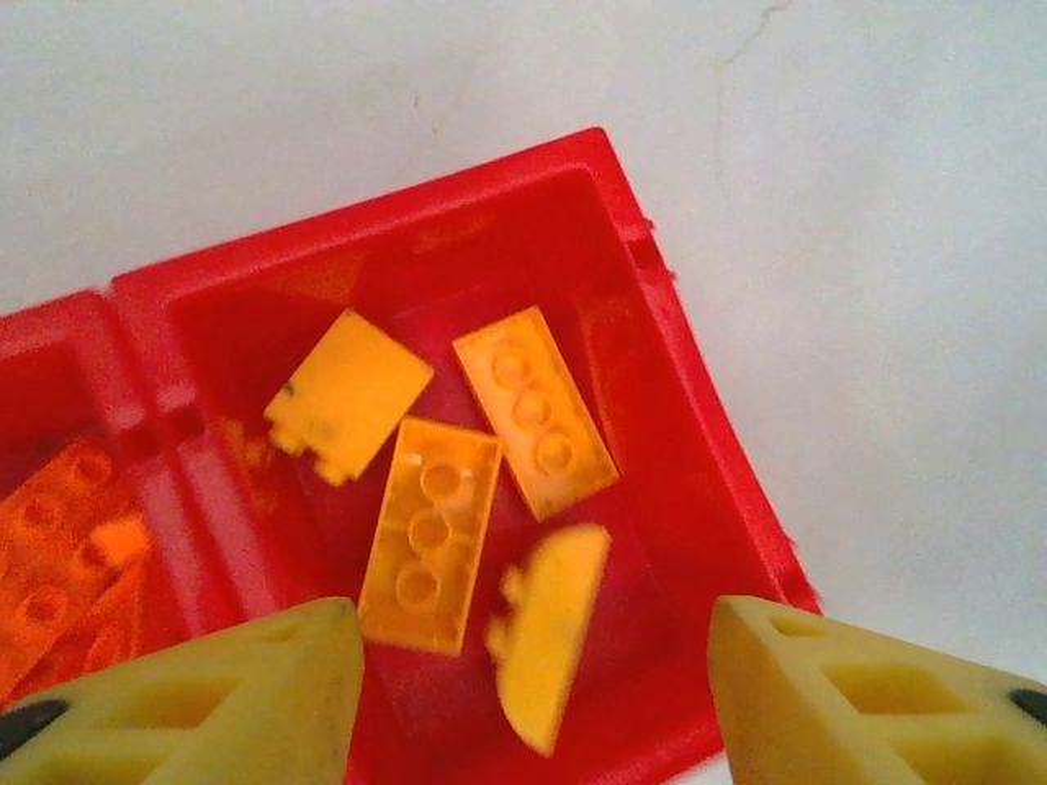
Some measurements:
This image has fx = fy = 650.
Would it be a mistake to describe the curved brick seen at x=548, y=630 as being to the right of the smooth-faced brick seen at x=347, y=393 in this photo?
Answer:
No.
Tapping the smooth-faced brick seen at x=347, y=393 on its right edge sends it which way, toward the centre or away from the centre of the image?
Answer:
Away from the centre.
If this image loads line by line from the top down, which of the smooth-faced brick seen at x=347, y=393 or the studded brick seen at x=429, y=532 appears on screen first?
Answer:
The smooth-faced brick.
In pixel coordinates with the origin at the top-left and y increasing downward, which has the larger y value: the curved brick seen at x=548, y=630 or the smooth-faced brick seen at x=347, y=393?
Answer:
The curved brick.
